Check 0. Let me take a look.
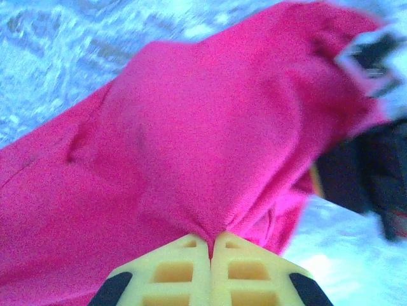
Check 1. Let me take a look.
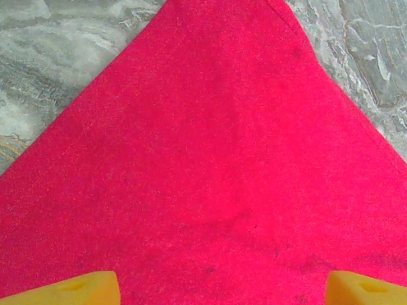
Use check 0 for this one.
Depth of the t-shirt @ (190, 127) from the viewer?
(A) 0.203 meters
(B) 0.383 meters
A
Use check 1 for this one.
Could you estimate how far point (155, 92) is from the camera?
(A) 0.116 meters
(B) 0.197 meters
B
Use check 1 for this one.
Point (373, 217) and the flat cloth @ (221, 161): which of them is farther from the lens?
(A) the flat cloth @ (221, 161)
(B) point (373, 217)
B
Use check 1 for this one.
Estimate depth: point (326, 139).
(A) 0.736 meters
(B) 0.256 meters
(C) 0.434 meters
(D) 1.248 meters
B
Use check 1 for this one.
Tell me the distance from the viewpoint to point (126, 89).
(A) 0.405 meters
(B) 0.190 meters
B
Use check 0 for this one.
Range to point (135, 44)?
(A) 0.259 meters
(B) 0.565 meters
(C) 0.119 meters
A
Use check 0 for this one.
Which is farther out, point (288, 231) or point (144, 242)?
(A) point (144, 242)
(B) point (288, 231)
B
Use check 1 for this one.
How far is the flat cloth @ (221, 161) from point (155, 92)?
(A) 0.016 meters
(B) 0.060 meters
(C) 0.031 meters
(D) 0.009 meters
B
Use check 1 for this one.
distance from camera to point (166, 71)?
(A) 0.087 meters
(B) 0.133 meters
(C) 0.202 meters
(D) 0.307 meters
C
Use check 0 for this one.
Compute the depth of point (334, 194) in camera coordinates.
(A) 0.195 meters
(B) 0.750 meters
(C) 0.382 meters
A
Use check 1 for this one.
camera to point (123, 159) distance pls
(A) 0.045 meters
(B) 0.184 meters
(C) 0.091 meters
B
